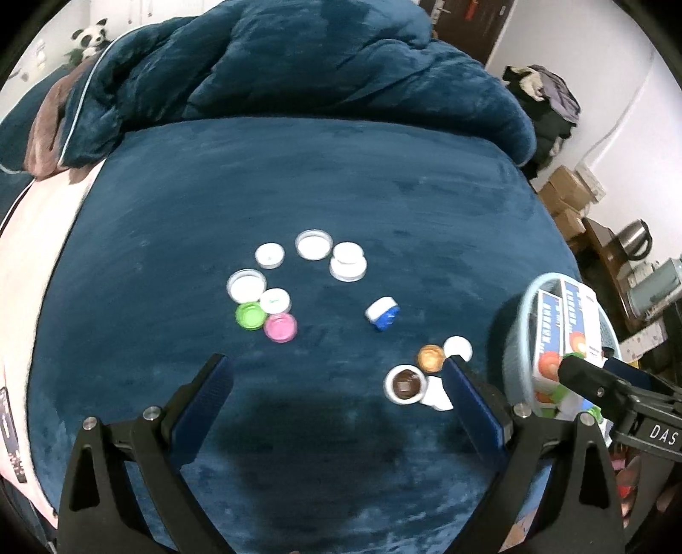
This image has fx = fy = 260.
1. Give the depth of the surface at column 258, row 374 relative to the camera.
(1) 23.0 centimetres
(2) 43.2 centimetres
1
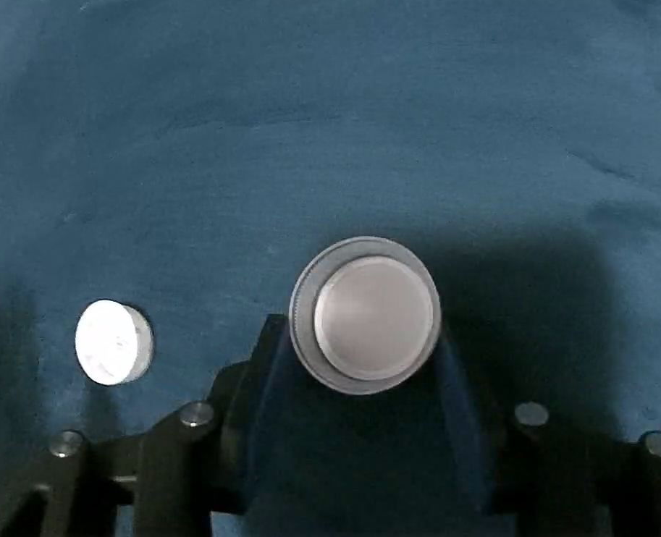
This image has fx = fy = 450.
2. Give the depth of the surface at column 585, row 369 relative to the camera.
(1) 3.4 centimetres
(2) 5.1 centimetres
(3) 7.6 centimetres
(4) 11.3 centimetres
4
